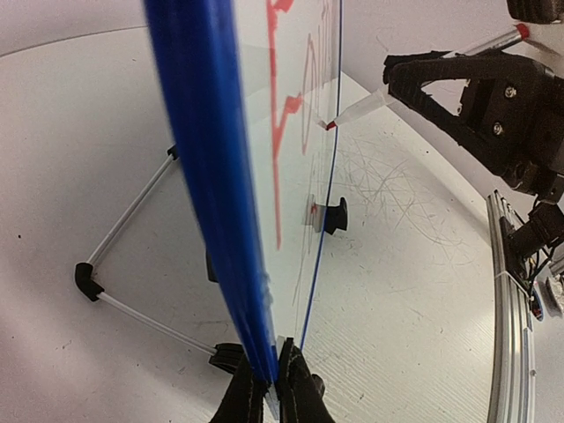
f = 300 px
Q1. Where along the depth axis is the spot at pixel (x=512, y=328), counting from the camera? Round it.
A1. about 13 inches

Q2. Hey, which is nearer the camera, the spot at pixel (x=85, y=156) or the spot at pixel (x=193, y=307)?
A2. the spot at pixel (x=193, y=307)

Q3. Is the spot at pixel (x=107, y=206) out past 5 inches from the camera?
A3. yes

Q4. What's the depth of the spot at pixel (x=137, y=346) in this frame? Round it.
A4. about 6 inches

